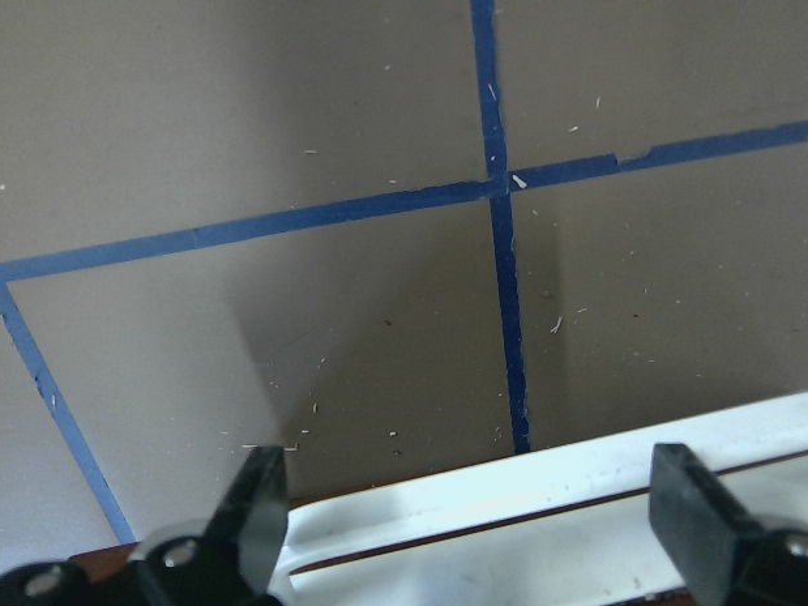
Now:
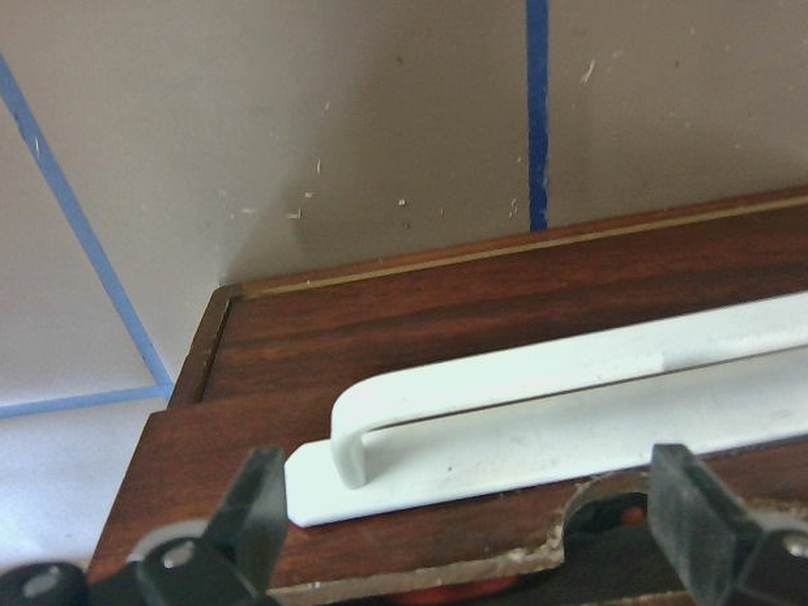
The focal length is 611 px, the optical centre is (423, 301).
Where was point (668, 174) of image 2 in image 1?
[638, 400]
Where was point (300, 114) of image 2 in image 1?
[298, 367]
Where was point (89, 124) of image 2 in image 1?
[103, 382]
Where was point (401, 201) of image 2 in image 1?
[392, 433]
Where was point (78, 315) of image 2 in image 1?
[80, 543]
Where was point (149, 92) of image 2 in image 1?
[161, 355]
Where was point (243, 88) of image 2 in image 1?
[246, 348]
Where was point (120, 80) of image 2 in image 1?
[135, 346]
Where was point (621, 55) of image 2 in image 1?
[586, 310]
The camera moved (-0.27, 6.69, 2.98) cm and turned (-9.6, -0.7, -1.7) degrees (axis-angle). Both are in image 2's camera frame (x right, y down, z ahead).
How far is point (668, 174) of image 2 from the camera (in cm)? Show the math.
In image 1: (638, 400)
Lens distortion: small
Corrected for the turn = (638, 400) rotated by (9.6, 0.7, 1.7) degrees = (642, 303)
Disparity in y = 303 − 174 = 129 px
Pixels from centre = 303 − 301 = 2 px
Depth = (focal length × move down − pixels from centre × move ahead) ÷ disparity = (611 × 6.69 − 2 × 2.98) ÷ 129 = (4087.59 − 5.96) ÷ 129 = 4081.63 ÷ 129 = 31.6 cm
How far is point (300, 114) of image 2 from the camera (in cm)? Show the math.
In image 1: (298, 367)
Lens distortion: small
Corrected for the turn = (298, 367) rotated by (9.6, 0.7, 1.7) degrees = (306, 261)
Disparity in y = 261 − 114 = 147 px
Pixels from centre = 261 − 301 = -40 px
Depth = (focal length × move down − pixels from centre × move ahead) ÷ disparity = (611 × 6.69 − (-40) × 2.98) ÷ 147 = (4087.59 − (-119.2)) ÷ 147 = 4206.79 ÷ 147 = 28.6 cm
